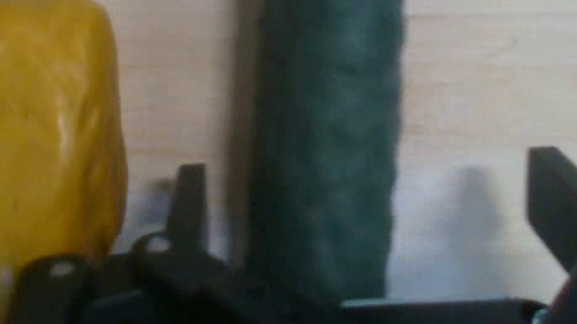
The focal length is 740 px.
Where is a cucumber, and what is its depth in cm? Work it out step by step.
Position in the image: (332, 27)
Edge pixels: (260, 28), (403, 36)
Size in pixels = √((403 - 260)² + (36 - 28)²) = 143 px
Actual size ≈ 3.7 cm
Distance = focal length × actual size / size in pixels = 740 × 3.7 / 143 = 19.1 cm
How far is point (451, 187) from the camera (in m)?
0.209
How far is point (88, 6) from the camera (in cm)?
18.2
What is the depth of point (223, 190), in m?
0.206
